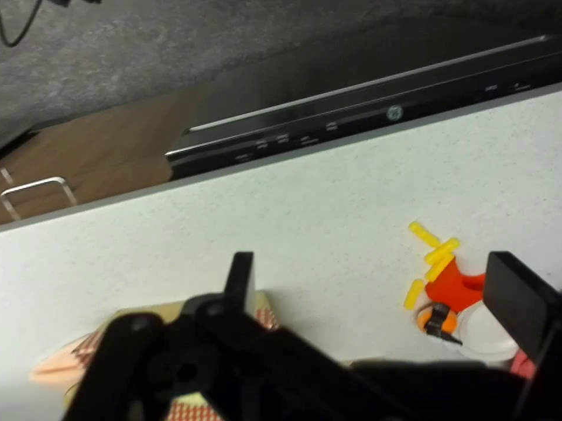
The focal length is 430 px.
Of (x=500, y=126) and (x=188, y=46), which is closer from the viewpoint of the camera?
(x=500, y=126)

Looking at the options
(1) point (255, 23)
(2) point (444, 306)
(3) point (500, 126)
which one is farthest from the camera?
(1) point (255, 23)

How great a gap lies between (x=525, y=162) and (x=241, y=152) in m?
0.369

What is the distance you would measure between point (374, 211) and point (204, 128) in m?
0.297

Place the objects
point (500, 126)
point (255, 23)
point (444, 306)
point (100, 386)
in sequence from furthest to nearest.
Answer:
point (255, 23), point (444, 306), point (500, 126), point (100, 386)

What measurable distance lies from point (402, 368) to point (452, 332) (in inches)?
24.11

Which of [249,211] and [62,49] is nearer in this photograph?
[249,211]

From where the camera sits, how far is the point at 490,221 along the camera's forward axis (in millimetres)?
583

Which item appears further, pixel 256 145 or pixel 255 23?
pixel 255 23

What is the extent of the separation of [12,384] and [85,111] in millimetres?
935

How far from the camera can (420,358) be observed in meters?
0.703

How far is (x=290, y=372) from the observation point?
0.280ft

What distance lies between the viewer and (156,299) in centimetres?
62.4

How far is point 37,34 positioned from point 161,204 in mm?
1051

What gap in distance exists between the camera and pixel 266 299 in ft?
2.069

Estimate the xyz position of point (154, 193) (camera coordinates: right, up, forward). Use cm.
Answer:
(-16.0, 2.1, 54.7)

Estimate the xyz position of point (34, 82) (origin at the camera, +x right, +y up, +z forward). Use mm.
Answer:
(-767, 400, 1344)

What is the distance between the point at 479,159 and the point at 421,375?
50.7 centimetres

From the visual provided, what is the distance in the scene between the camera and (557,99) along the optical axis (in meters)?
0.508

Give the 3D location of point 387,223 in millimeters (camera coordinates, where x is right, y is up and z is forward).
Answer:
(143, -18, 579)

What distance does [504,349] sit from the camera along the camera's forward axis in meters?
0.638

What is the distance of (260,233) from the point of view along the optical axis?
1.896 ft

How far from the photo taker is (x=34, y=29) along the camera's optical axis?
1.268 m
